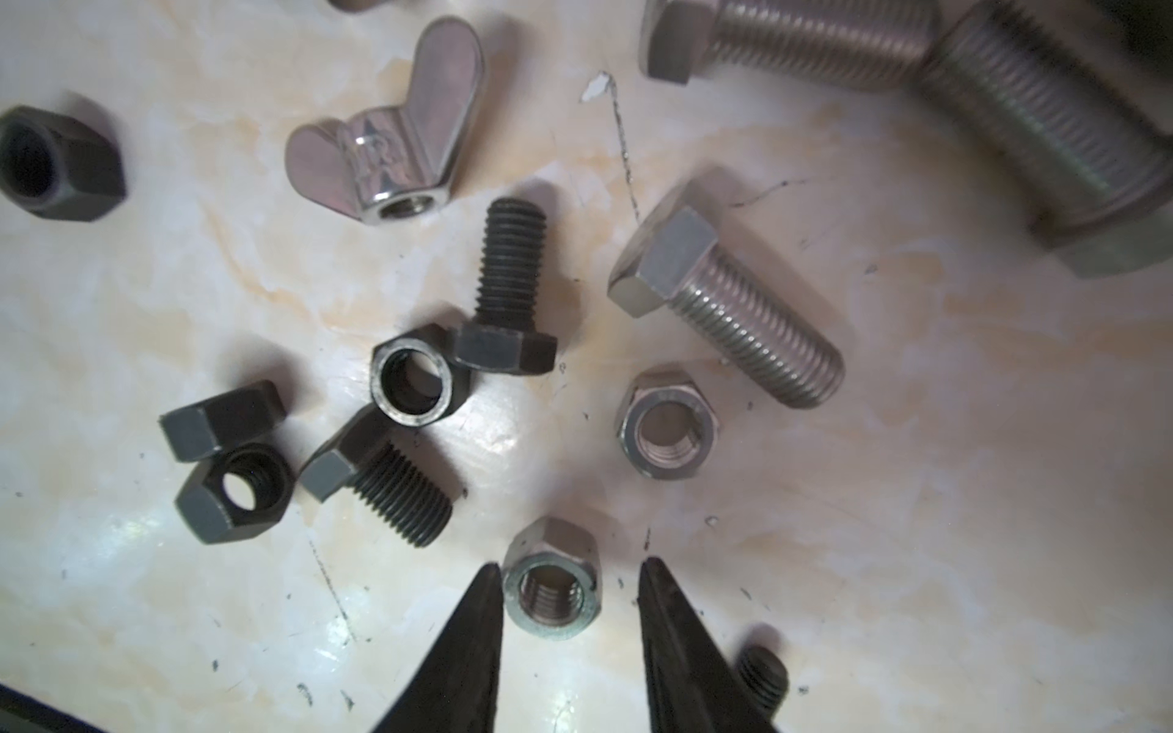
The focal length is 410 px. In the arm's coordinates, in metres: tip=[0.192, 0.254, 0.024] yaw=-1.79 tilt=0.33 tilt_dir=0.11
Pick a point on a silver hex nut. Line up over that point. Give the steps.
Silver hex nut: pixel (554, 583)
Spot straight below the gripper: (579, 576)
Error right in the picture ~ -0.008 m
Error up in the picture ~ -0.007 m
Picture right, in the arm's axes = (cos(yaw), sin(yaw)) = (cos(-1.79), sin(-1.79)) = (-0.217, -0.976)
Picture up, in the arm's axes = (-sin(yaw), cos(yaw)) = (0.976, -0.217)
Move = error right * picture right + error up * picture up = -0.008 * (-0.217, -0.976) + (-0.007) * (0.976, -0.217) = (-0.005, 0.009) m
Goal = tip + move = (0.192, 0.254) + (-0.005, 0.009) = (0.187, 0.263) m
Length of the move = sqrt((-0.005)**2 + 0.009**2) = 0.010 m
Lined up already (within 0.02 m)? 0.010 < 0.02, so yes
